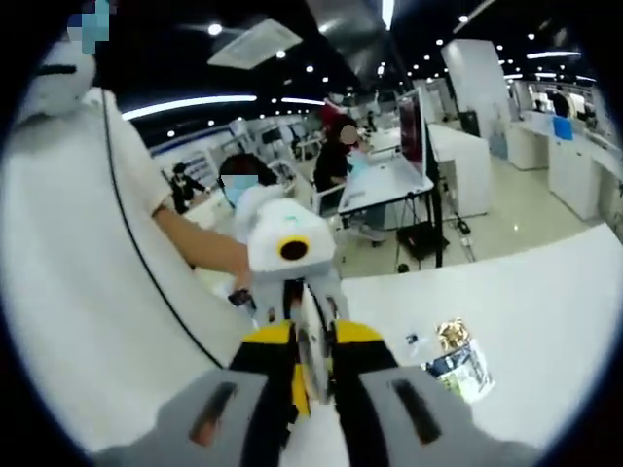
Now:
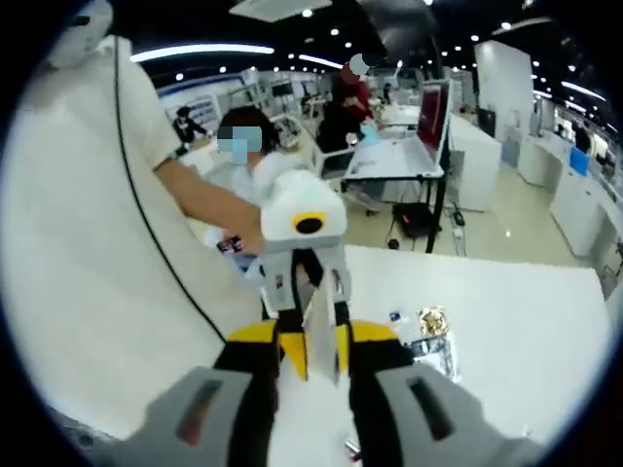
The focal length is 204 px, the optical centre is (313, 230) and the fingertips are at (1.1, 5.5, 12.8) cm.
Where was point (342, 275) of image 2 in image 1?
[337, 302]
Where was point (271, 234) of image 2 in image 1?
[258, 266]
